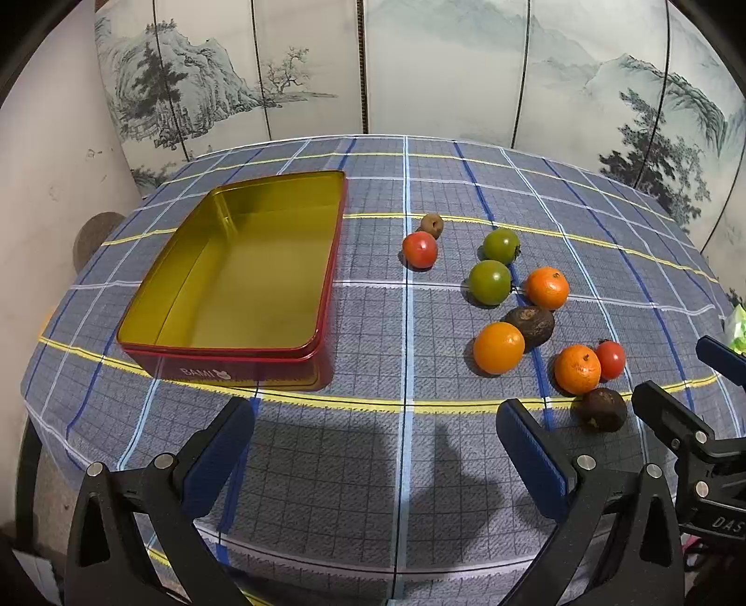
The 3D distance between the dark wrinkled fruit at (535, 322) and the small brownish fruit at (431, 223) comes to one hundred forty-four millimetres.
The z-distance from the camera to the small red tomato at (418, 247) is two hundred forty-one millimetres.
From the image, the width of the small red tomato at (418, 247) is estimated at thirty-one millimetres.
